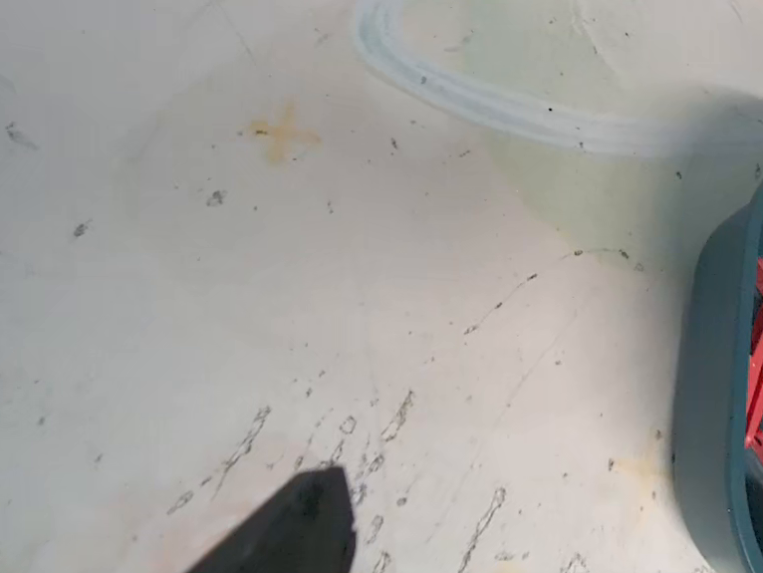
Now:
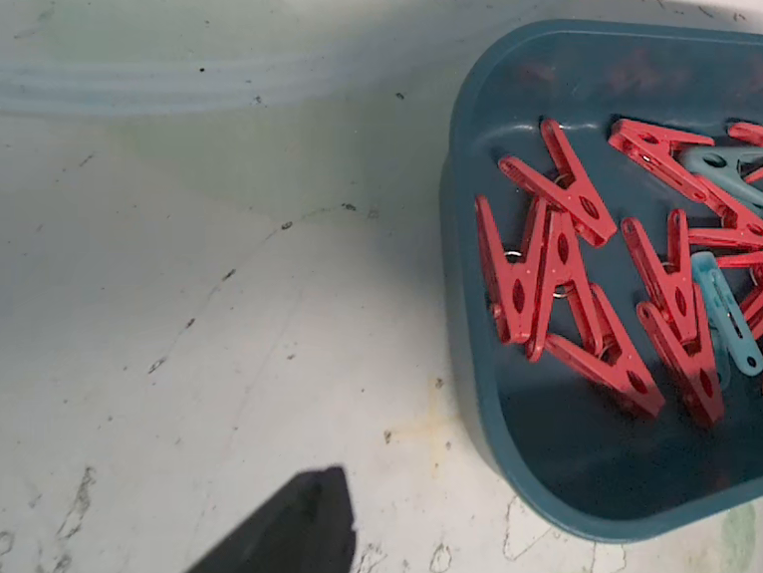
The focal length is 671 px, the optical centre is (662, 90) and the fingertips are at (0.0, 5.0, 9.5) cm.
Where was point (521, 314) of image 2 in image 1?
[746, 403]
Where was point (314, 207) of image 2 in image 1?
[599, 245]
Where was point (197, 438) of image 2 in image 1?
[482, 402]
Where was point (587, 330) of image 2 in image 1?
out of view
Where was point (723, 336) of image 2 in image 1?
out of view
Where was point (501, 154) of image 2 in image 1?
[758, 254]
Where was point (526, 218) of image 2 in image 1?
[758, 317]
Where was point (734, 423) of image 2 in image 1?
out of view
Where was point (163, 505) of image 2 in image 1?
[448, 446]
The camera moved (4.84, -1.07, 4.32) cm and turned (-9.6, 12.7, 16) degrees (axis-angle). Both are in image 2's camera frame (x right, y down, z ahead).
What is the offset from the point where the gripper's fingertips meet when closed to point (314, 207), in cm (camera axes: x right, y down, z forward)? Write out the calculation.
Same point in image 1: (599, 245)
Lens distortion: small
Corrected for the turn = (599, 245) rotated by (9.6, -12.7, -16) degrees = (480, 167)
Parallax in x = 480 - 314 = 166 px
Pixels from centre = 480 - 662 = -182 px
Depth = (focal length * move right - pixels from centre * move ahead) / parallax = (671 * 4.84 - (-182) * 4.32) / 166 = (3247.64 - (-786.24)) / 166 = 4033.88 / 166 = 24.3 cm
Right of the camera ≈ -12.6 cm
Down from the camera ≈ 3.9 cm
From the fingertips = (right, down, depth) - fingertips = (-12.6, 3.9, 24.3) - (0.0, 5.0, 9.5) = (-12.6, -1.1, 14.8) cm
Between the fingers? no
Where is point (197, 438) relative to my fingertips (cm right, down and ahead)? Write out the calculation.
Same point in image 1: (482, 402)
Lens distortion: small
Corrected for the turn = (482, 402) rotated by (9.6, -12.7, -16) degrees = (412, 349)
Parallax in x = 412 - 197 = 215 px
Pixels from centre = 412 - 662 = -250 px
Depth = (focal length * move right - pixels from centre * move ahead) / parallax = (671 * 4.84 - (-250) * 4.32) / 215 = (3247.64 - (-1080)) / 215 = 4327.64 / 215 = 20.1 cm
Right of the camera ≈ -13.9 cm
Down from the camera ≈ 9.7 cm
From the fingertips = (right, down, depth) - fingertips = (-13.9, 9.7, 20.1) - (0.0, 5.0, 9.5) = (-13.9, 4.7, 10.6) cm
Between the fingers? no
